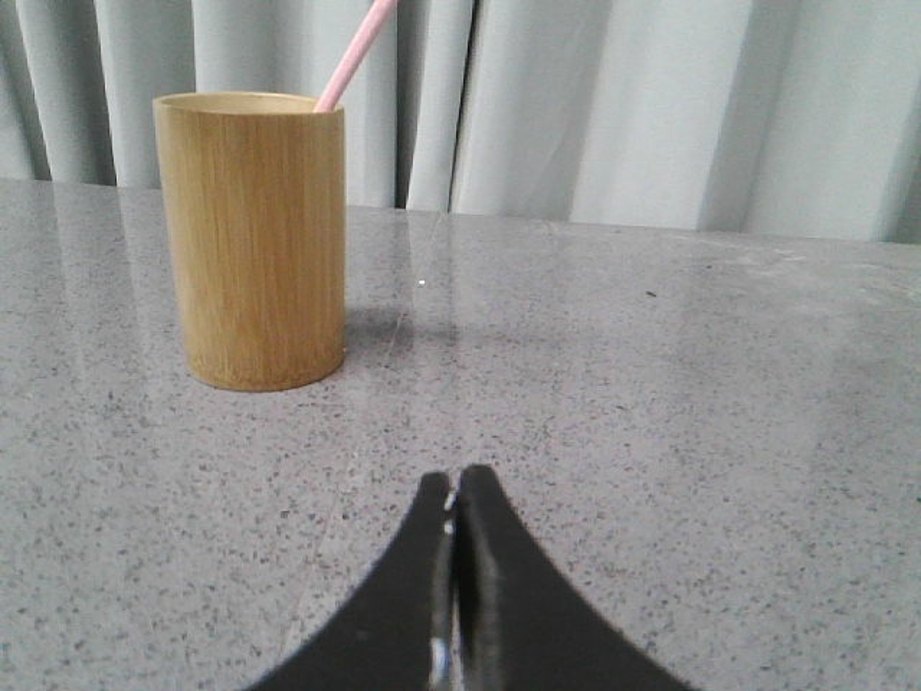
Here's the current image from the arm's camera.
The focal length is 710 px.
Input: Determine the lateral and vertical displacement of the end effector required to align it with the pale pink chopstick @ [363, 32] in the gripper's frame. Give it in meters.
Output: Left 0.044 meters; up 0.082 meters.
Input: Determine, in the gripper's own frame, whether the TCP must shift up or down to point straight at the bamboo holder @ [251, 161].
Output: Up.
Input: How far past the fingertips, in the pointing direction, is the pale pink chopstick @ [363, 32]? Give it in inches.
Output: 8.9 inches.
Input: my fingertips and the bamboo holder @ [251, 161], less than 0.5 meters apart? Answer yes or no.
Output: Yes.
